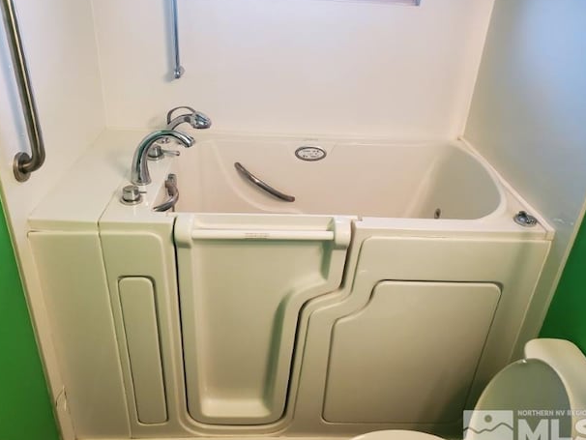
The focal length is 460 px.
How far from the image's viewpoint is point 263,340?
137 cm

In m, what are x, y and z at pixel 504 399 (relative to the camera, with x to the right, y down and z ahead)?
(0.49, 0.42, 1.08)

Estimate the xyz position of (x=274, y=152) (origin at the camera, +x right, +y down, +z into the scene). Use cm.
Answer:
(-7, -27, 183)

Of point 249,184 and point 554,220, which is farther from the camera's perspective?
point 249,184

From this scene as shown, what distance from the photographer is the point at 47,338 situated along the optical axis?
4.11 feet

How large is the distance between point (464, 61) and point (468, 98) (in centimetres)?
14

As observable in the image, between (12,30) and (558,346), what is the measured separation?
136 centimetres

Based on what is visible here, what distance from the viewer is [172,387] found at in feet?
4.54

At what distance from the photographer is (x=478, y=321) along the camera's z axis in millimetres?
1337

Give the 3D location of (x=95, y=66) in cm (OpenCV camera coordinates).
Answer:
(-71, -55, 167)

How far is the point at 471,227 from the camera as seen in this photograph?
1.24m

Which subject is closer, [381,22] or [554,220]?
[554,220]

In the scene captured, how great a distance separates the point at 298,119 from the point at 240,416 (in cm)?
111

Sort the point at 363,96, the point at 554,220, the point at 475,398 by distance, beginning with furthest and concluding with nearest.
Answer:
1. the point at 363,96
2. the point at 475,398
3. the point at 554,220

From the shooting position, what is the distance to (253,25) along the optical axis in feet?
5.53

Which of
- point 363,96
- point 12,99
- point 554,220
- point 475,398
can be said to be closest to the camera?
point 12,99

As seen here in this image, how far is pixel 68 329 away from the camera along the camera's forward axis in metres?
1.27

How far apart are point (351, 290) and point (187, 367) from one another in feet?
1.78

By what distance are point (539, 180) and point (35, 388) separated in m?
1.48

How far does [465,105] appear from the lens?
1854mm

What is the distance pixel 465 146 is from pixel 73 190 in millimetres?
1414

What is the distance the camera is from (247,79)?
1.77 metres

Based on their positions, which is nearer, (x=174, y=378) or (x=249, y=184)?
(x=174, y=378)
